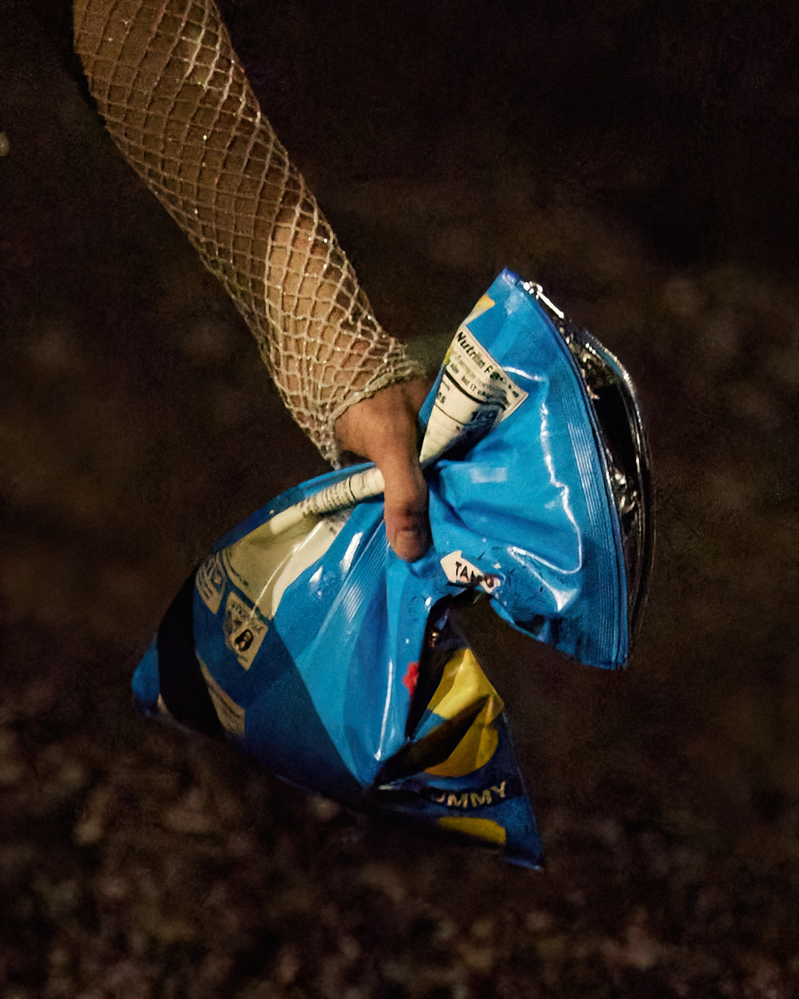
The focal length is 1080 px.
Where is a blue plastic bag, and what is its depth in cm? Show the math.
Location: (385, 619)
Edge pixels: (262, 762), (625, 374)
Size in the image = sqrt((625 - 262)^2 + (762 - 374)^2) = 531 px
Actual size ≈ 22.0 cm
Depth = focal length * actual size / size in the image = 1080 * 22.0 / 531 = 44.7 cm
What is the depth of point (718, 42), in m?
0.540
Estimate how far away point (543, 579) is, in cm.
37.0
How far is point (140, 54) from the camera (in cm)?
41.5
